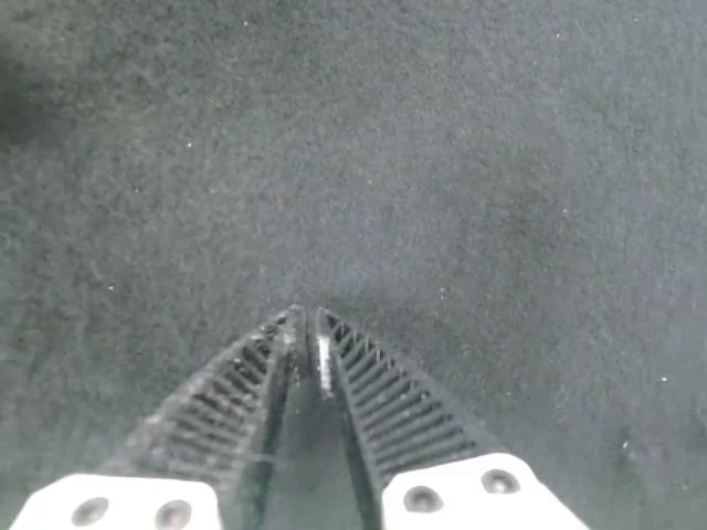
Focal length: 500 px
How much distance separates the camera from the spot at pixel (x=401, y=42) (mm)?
178 mm.

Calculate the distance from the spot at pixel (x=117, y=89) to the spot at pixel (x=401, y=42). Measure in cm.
9.6 cm.

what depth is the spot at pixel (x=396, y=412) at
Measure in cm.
9.4 cm.

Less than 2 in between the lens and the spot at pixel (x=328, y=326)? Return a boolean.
False

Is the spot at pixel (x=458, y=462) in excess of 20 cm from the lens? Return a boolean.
False

